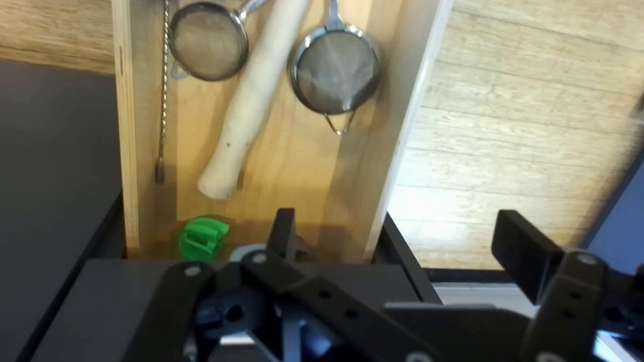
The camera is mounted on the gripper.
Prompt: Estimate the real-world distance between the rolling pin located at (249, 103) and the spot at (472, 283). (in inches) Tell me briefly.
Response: About 58.6 inches apart.

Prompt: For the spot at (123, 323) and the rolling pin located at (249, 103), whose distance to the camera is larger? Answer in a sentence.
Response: The rolling pin located at (249, 103) is farther.

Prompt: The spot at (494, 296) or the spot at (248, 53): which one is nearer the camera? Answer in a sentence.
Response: The spot at (248, 53) is closer.

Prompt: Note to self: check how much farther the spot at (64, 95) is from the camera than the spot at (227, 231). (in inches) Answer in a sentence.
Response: The spot at (64, 95) is 9.2 inches farther back.

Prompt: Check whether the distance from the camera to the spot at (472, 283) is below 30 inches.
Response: no

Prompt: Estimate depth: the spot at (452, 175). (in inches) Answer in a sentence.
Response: The camera is 49.7 inches from the spot at (452, 175).

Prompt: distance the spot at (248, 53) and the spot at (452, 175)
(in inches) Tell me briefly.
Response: Around 40.3 inches.

